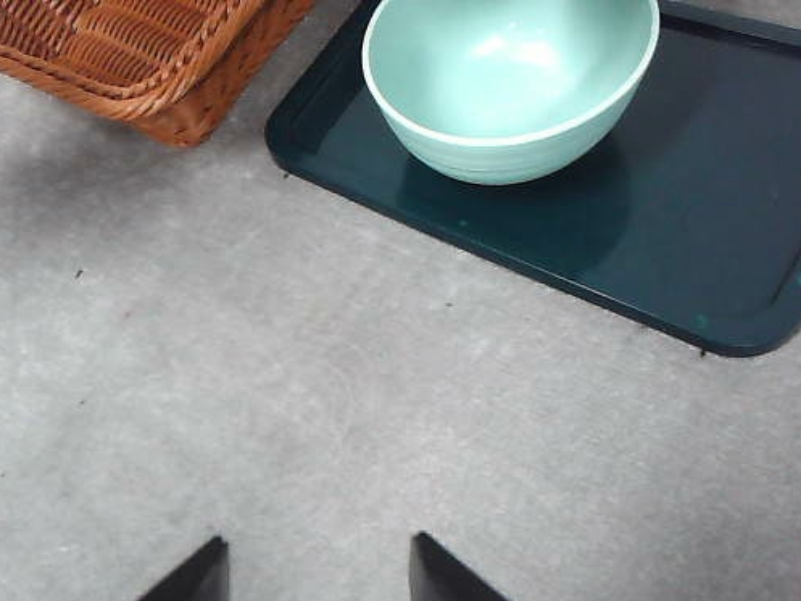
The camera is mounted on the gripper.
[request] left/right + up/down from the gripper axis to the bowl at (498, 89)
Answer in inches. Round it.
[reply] 4 in right, then 3 in up
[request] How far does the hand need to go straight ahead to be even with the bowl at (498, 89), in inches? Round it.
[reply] 11 in
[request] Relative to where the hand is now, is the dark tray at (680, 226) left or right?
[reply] right
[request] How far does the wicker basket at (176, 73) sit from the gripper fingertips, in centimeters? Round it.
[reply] 29 cm
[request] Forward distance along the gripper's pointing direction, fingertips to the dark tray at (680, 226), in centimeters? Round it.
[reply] 21 cm
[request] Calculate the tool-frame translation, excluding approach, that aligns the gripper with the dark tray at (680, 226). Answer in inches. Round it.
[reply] 6 in right, then 1 in up
